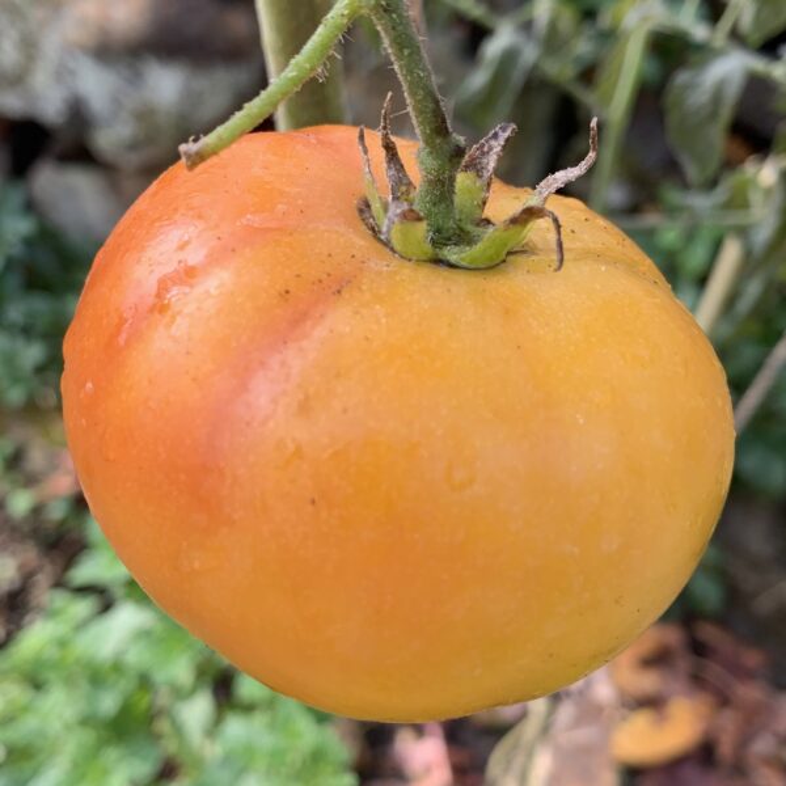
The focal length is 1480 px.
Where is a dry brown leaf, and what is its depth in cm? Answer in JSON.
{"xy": [662, 732], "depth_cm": 52.2}
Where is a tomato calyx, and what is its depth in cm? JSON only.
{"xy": [468, 203], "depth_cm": 19.9}
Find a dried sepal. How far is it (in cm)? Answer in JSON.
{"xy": [394, 161], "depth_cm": 19.5}
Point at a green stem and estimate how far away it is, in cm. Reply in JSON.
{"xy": [620, 114], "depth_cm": 36.8}
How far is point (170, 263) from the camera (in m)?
0.192
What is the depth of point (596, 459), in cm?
18.6
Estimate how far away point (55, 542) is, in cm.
56.9
